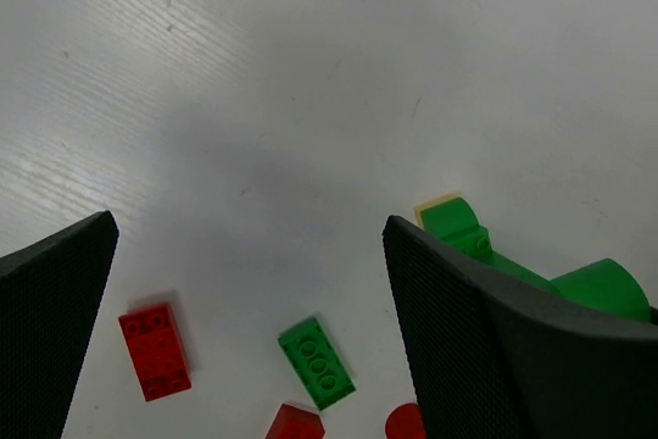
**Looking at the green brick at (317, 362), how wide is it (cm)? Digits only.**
3.1

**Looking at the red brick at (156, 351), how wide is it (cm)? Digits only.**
3.3

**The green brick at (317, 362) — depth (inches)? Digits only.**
13.4

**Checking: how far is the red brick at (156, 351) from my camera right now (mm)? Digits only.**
309

